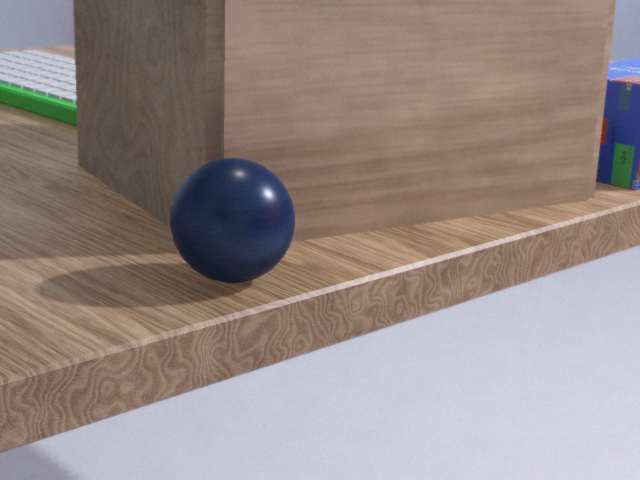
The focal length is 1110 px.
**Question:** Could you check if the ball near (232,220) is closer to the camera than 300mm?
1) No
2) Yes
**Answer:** 1

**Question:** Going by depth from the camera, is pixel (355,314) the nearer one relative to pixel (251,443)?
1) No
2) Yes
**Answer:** 2

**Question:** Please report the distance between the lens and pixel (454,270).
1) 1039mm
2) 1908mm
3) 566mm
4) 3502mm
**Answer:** 3

